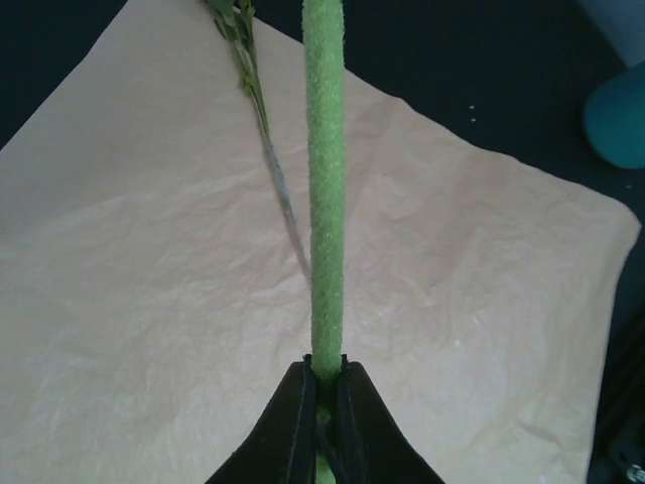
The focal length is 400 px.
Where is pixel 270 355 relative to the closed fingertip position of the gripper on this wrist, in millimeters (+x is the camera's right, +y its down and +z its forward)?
(-41, 52, 206)

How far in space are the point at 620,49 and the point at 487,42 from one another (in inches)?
7.41

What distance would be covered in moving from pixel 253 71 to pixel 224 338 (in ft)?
0.737

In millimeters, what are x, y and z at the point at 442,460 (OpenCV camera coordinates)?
(97, 176, 319)

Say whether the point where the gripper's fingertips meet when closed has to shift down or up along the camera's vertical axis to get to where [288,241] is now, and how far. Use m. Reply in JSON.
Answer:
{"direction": "up", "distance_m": 0.036}

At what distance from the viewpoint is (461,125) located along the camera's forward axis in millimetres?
386

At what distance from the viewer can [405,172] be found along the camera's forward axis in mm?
359

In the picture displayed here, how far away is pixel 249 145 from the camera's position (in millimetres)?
330

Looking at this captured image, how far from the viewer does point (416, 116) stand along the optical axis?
1.229 ft

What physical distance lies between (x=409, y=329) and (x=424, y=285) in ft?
0.129

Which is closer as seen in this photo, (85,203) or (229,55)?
(85,203)

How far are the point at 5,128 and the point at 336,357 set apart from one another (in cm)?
33.4

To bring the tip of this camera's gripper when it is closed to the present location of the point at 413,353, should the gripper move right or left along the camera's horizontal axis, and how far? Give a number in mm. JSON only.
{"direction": "right", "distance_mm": 74}

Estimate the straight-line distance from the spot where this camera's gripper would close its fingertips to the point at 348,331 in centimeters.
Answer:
22.6

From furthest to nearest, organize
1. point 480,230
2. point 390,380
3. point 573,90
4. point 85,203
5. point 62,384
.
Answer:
1. point 573,90
2. point 480,230
3. point 390,380
4. point 85,203
5. point 62,384

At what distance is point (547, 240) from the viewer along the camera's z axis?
0.362 meters

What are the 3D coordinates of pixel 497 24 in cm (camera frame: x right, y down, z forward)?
(18.7, -23.8, 42.2)

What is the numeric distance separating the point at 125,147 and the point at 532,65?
41.6 cm

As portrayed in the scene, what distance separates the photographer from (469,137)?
0.386 meters

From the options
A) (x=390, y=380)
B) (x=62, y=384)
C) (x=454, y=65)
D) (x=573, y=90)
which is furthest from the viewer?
(x=573, y=90)

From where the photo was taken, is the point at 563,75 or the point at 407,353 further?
the point at 563,75

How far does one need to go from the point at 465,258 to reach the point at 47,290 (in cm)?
32.8

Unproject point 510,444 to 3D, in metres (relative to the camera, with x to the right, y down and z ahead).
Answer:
(0.159, 0.171, 0.334)

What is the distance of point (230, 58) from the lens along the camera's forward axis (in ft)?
1.117

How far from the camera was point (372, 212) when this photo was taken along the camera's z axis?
1.124 feet

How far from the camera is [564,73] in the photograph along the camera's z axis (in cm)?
43.2

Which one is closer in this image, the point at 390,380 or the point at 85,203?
the point at 85,203
